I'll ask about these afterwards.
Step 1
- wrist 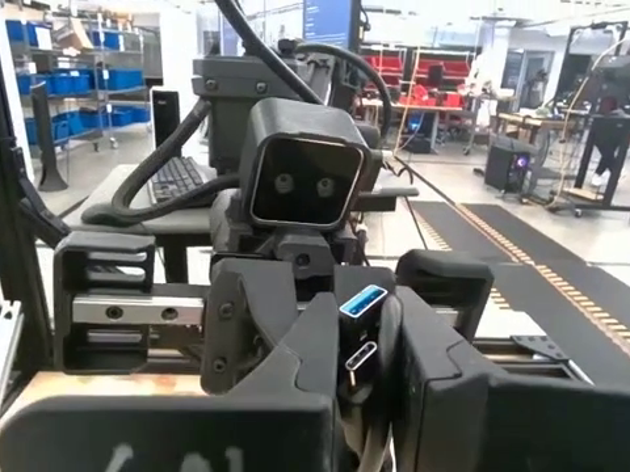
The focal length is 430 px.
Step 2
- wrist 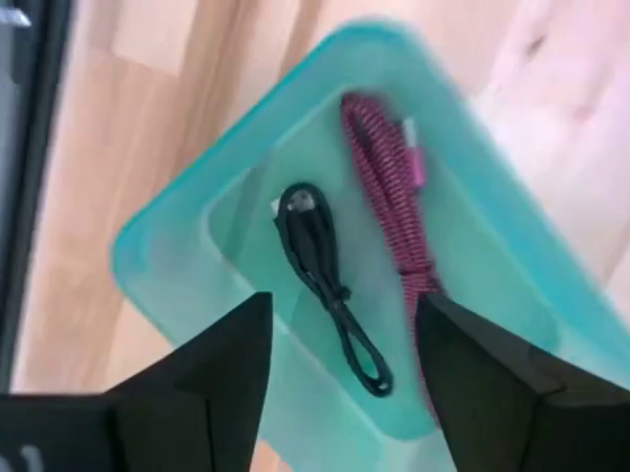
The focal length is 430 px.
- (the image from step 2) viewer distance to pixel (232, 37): 0.19 m
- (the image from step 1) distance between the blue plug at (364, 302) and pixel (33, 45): 5.17 m
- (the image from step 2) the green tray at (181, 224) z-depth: 0.21 m
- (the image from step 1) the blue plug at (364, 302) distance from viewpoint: 0.10 m
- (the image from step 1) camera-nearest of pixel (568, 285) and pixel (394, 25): Pixel (568, 285)
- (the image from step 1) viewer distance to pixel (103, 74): 4.76 m
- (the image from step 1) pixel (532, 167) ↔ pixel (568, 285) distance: 2.28 m
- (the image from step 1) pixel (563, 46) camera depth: 4.70 m
